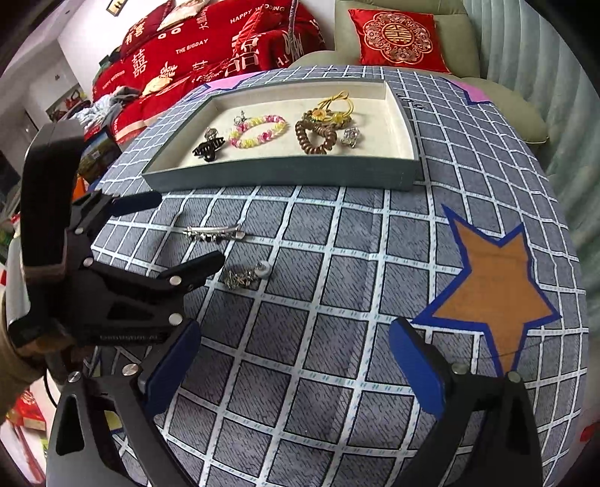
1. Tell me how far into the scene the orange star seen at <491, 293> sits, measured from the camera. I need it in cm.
12.3 cm
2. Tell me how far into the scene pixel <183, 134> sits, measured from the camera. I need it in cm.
27.3 cm
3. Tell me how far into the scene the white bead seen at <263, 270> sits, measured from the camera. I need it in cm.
16.1 cm
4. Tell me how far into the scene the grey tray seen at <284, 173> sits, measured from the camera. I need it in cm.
19.1 cm
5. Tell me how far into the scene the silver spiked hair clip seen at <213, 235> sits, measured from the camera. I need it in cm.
19.0 cm
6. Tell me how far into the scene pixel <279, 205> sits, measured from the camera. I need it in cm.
19.0 cm
